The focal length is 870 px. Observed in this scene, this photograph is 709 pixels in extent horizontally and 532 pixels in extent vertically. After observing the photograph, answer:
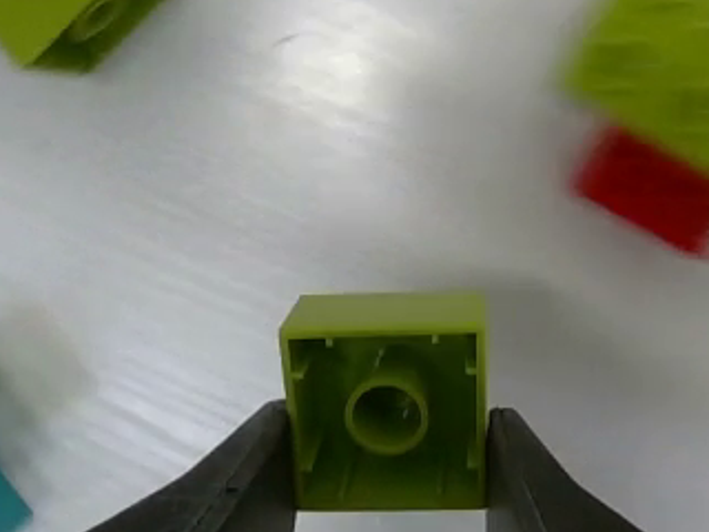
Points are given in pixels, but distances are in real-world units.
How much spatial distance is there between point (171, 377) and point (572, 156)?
0.348 ft

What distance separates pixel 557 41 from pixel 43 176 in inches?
4.66

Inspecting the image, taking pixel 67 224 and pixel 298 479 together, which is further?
pixel 67 224

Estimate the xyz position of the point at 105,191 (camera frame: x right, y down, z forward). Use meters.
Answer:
(-0.056, -0.017, 0.203)

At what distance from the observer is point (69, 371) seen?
21.1 cm

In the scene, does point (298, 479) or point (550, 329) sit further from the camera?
point (550, 329)

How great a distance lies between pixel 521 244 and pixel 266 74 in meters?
0.07

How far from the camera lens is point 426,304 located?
150 mm

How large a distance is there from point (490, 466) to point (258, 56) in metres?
0.11

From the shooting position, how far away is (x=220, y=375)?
0.21 m

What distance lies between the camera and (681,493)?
0.659ft

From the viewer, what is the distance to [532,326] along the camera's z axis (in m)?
0.20

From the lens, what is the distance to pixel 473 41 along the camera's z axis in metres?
0.19

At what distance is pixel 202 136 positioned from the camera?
198mm

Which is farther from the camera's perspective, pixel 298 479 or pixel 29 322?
pixel 29 322

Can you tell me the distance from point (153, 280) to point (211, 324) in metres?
0.02

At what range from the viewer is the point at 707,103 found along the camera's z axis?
149 mm

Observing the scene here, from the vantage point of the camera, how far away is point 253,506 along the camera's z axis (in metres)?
0.11

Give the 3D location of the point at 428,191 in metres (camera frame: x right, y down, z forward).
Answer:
(0.017, -0.016, 0.195)

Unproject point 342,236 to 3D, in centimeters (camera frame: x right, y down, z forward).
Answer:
(-0.2, -0.7, 19.9)

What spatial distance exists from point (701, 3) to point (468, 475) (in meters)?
0.09
